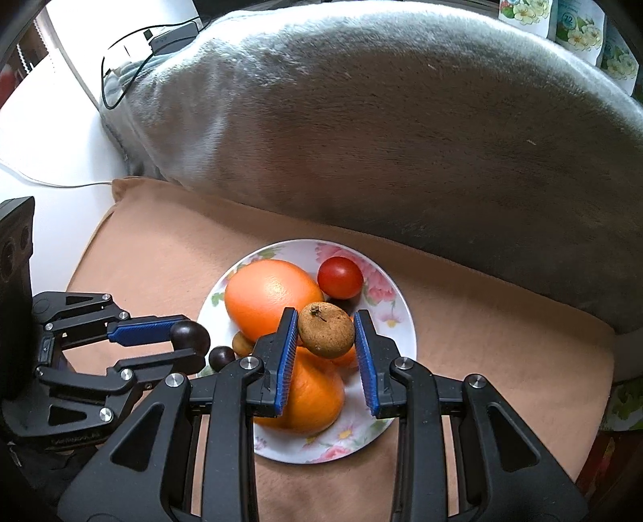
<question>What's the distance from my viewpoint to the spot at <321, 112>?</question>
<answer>about 5 in</answer>
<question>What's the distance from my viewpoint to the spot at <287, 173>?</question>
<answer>about 7 in</answer>
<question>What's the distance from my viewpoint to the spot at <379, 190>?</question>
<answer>about 6 in</answer>
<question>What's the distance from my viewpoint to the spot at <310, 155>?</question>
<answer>about 6 in</answer>
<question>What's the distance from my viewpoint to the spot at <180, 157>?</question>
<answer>about 9 in</answer>
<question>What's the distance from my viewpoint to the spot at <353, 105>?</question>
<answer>about 4 in</answer>
